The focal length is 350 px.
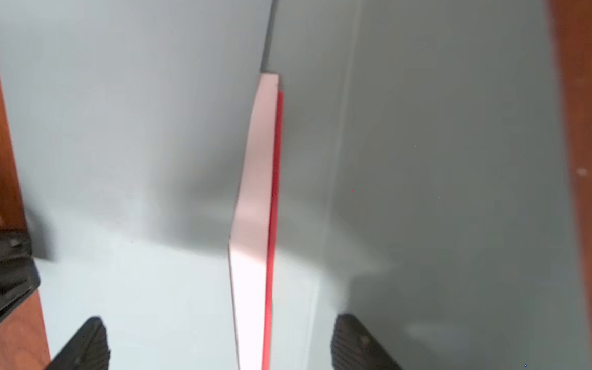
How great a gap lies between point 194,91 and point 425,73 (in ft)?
0.20

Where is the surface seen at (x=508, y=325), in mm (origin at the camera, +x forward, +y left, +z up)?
(122, -59, -37)

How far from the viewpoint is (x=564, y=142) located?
9.9 centimetres

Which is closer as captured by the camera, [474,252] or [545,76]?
[545,76]

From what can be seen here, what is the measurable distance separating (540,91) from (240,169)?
2.98 inches

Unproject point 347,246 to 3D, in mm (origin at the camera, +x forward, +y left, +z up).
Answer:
(115, -14, -17)

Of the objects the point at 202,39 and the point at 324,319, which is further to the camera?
the point at 324,319

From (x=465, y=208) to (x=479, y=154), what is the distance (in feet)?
0.05

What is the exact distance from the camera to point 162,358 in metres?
0.14

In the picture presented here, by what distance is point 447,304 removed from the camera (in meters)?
0.12

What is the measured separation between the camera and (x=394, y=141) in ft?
0.33

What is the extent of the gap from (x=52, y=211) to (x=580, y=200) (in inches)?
6.34

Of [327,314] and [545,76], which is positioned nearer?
[545,76]

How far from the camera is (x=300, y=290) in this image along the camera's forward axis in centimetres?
12.3

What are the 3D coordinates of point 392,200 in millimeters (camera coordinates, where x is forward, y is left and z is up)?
(107, -26, -3)

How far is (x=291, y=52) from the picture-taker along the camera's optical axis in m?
0.09

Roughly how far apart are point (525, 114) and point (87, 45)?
0.389ft

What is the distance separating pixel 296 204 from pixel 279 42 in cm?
4.5

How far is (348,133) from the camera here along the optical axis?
9.9 cm

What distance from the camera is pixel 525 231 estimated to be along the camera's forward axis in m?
0.11

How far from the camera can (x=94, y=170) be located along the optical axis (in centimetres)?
10.9
